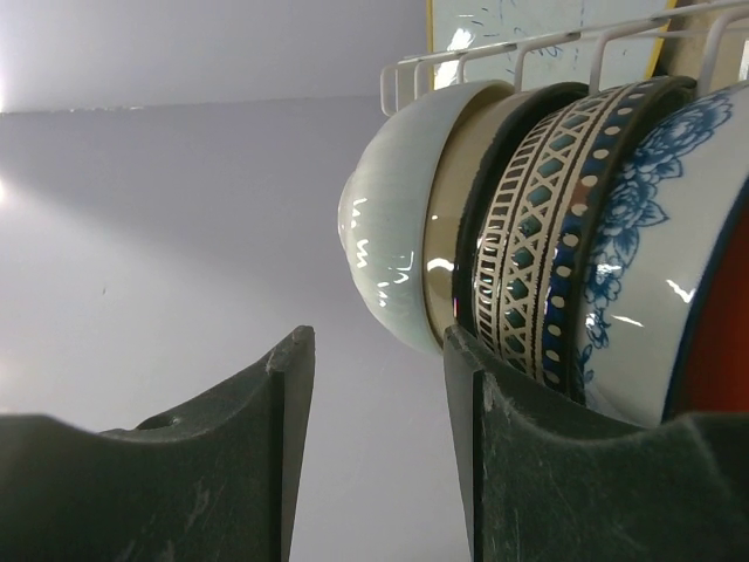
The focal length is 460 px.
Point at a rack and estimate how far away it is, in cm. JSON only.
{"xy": [406, 81], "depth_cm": 29.4}
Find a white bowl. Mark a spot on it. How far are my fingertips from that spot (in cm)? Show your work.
Where the fingertips would meet: pixel (378, 336), depth ≈ 15.0 cm
White bowl: pixel (383, 205), depth ≈ 15.5 cm
Ahead = object depth - fingertip depth = 15.5 - 15.0 = 0.5 cm
Right of the fingertips ≈ 0.1 cm
Down from the fingertips ≈ -4.3 cm
Straight-line distance = √(ahead² + right² + down²) = √(0.5² + 0.1² + (-4.3)²) = 4.3 cm
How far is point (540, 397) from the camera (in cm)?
8.7
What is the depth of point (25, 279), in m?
0.718
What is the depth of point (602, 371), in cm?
10.3
